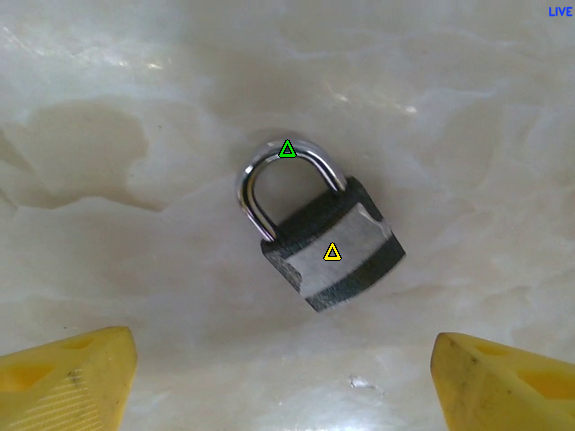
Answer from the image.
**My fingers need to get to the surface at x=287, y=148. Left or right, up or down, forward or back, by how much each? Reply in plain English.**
Looks like 0.0 inches right, 1.9 inches up and 0.8 inches forward.

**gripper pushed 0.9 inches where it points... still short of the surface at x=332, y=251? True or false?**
False.

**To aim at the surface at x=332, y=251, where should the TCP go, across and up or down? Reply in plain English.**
The offset is 0.5 inches right and 0.9 inches up.

